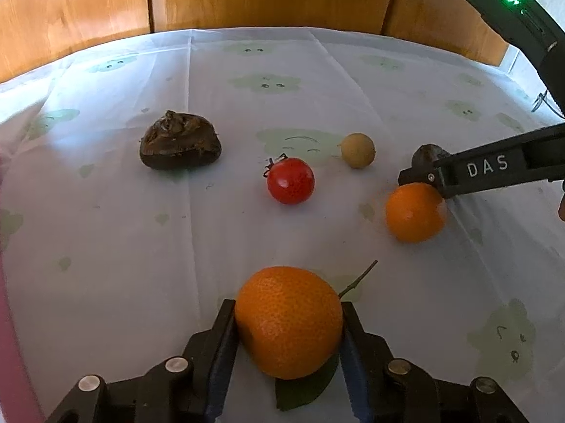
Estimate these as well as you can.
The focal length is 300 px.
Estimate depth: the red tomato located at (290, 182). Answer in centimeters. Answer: 15.5 cm
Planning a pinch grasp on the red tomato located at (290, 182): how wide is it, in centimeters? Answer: 2.6 cm
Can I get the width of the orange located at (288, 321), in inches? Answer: 1.4 in
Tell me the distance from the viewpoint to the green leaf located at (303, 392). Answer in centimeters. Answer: 10.9 cm
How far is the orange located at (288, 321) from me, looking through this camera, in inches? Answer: 3.6 in
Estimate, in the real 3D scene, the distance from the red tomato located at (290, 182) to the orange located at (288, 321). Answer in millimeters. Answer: 83 mm
